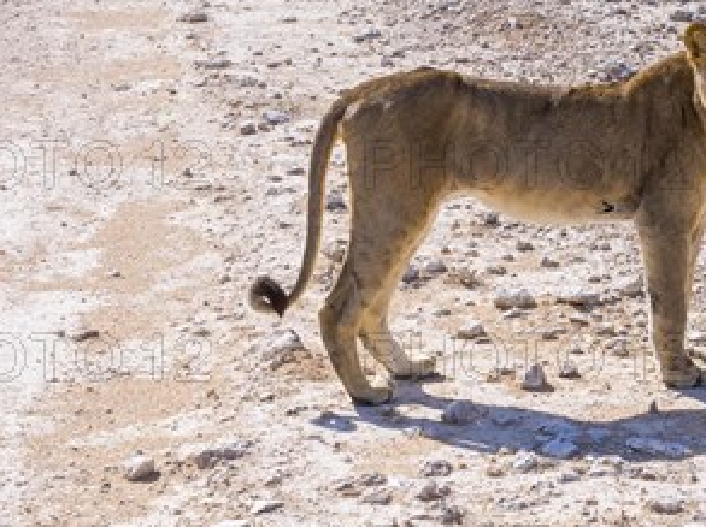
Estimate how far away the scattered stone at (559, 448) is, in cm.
759.4
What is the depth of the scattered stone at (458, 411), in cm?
798.0
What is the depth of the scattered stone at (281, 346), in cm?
876.6
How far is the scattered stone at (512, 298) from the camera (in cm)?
925.8
